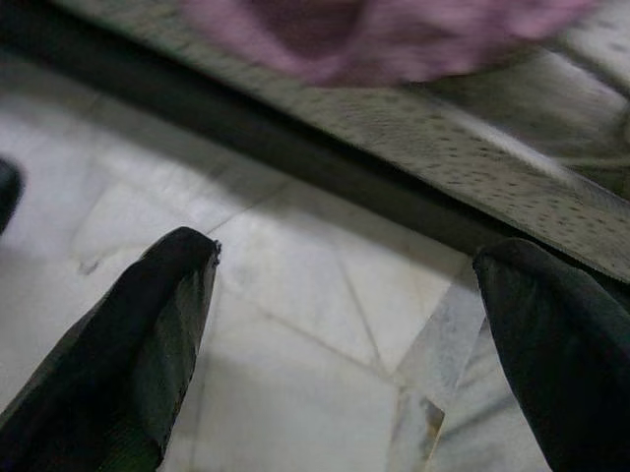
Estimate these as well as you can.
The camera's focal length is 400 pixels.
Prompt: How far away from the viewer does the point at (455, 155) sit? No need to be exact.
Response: Close to 0.33 m.

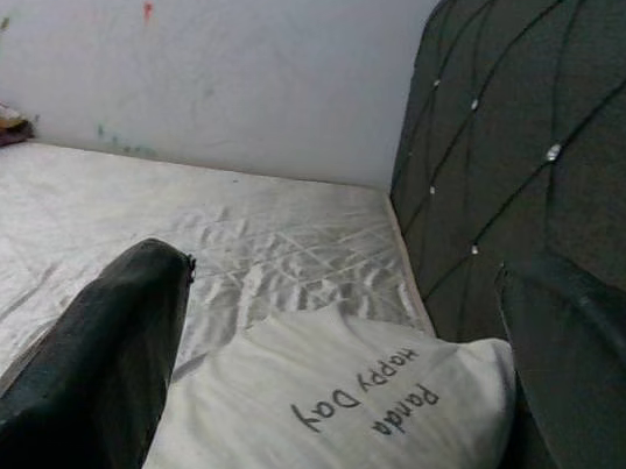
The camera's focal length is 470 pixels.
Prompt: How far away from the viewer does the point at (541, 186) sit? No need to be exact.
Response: Close to 0.50 m.

